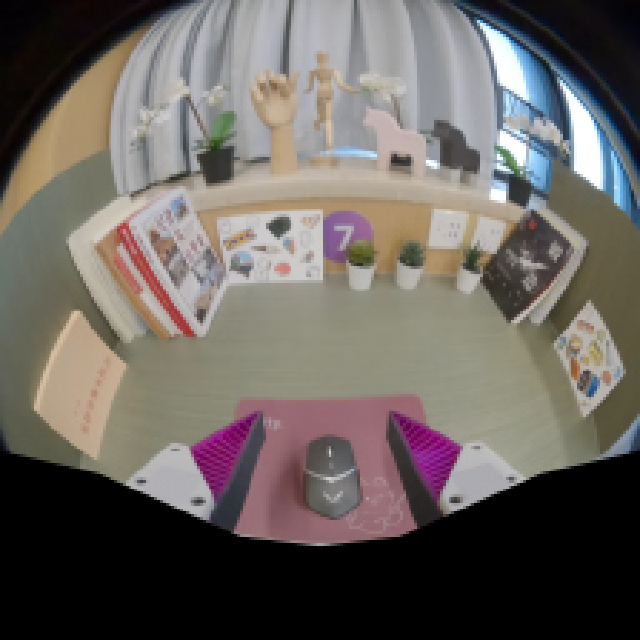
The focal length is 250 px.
Q1. Which is closer to the camera if you compare the spot at pixel (324, 438) and the spot at pixel (350, 327)?
A1. spot at pixel (324, 438)

Q2. Which has the larger depth value, the spot at pixel (135, 310) or the spot at pixel (481, 312)?
A2. spot at pixel (481, 312)

Q3. Depth of the spot at pixel (144, 358) from the viewer in m? Digits only.
A3. 0.386

Q4. Report the point-to-point distance between the spot at pixel (481, 312) and the spot at pixel (350, 327). Give it in m. Digits only.
A4. 0.293

Q5. what is distance of the spot at pixel (461, 304) to the camera
Give it in m. Digits only.
A5. 0.472

Q6. Is the separation between the spot at pixel (230, 170) and the camera under 0.27 m? (Y/N)
A6. N.

